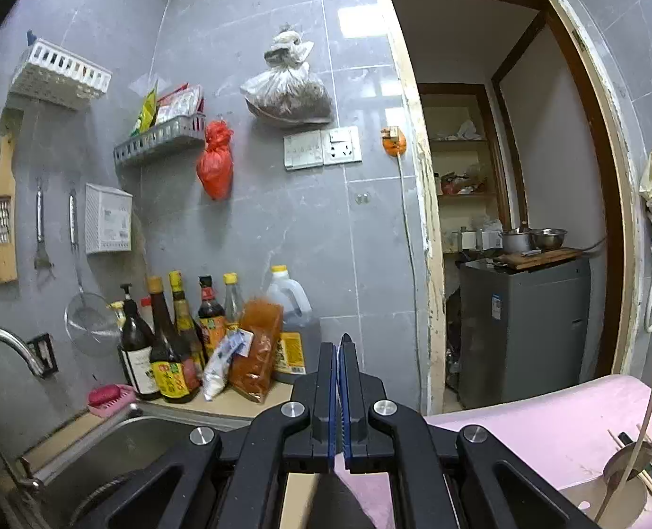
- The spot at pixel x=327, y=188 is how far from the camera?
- Around 63.4 cm.
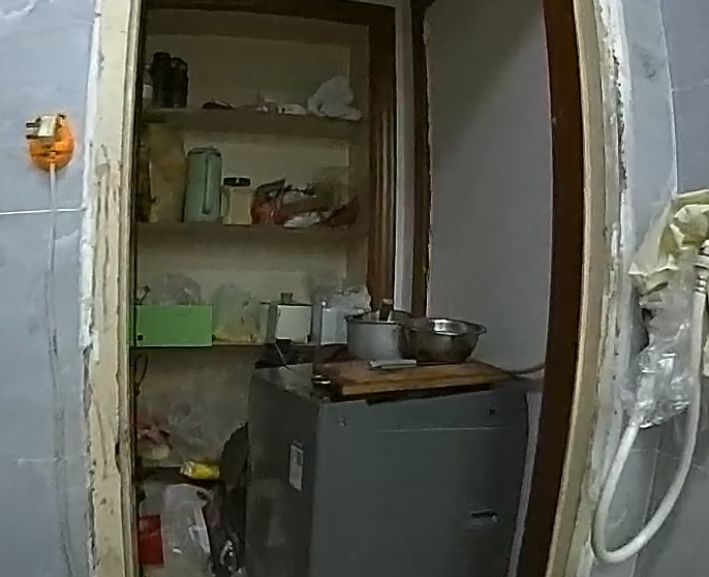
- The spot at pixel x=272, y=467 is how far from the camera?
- Around 141.3 cm.
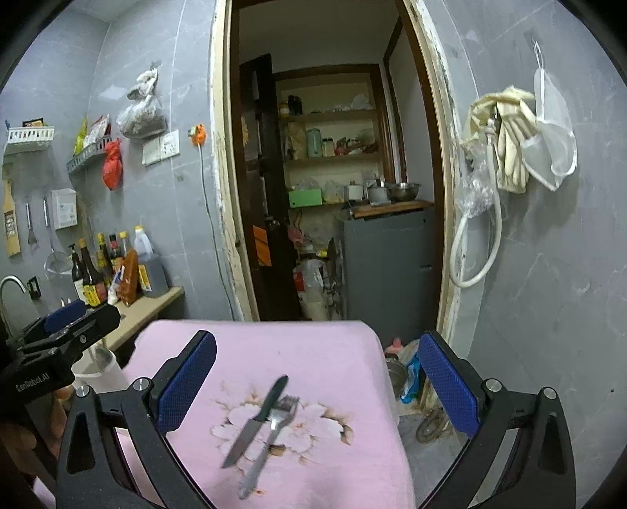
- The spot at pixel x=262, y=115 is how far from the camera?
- Around 134.9 cm.
